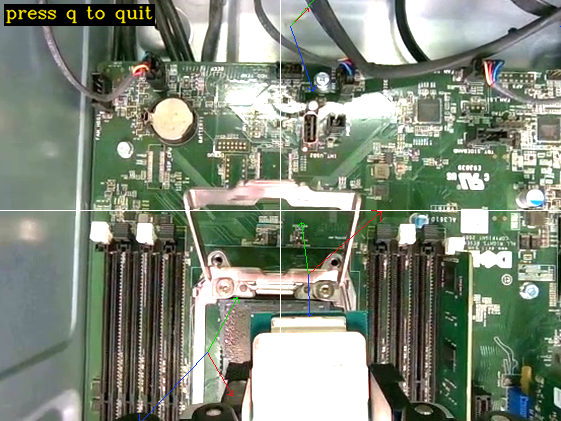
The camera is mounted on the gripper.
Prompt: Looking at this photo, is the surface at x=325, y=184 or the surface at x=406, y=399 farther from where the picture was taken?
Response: The surface at x=325, y=184

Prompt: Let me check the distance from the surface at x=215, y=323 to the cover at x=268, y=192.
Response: 83mm

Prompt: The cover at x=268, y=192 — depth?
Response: 137mm

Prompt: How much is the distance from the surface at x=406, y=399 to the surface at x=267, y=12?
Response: 192mm

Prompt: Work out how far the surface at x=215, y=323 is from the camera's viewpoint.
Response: 188mm

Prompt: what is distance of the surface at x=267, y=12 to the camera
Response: 213mm

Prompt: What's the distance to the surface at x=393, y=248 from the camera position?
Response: 183mm

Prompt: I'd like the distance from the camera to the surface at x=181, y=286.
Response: 188mm

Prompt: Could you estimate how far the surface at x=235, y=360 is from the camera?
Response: 181mm

